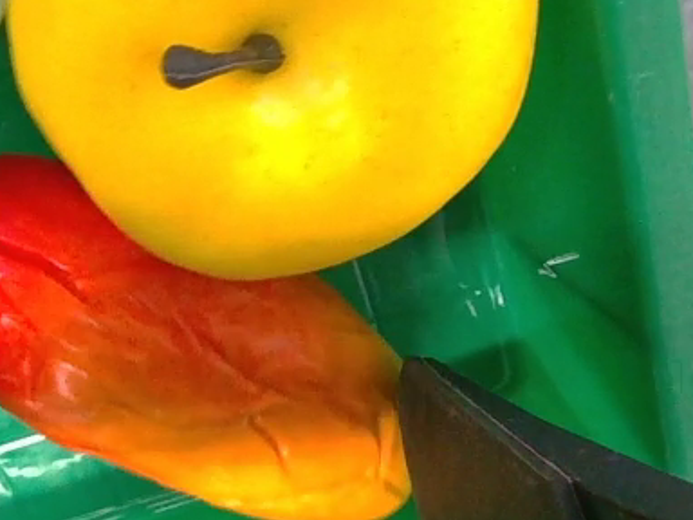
please estimate depth for point (493, 493)
[cm]

About 10.6 centimeters.

please estimate depth for point (210, 302)
[cm]

About 13.6 centimeters.

please estimate depth for point (221, 347)
[cm]

About 13.6 centimeters.

please estimate depth for point (688, 226)
[cm]

About 12.7 centimeters.

please estimate depth for point (637, 376)
[cm]

About 14.5 centimeters.

please estimate depth for point (289, 315)
[cm]

About 14.3 centimeters.

How far does the camera sit from point (448, 237) in cm?

About 18.9 centimeters.

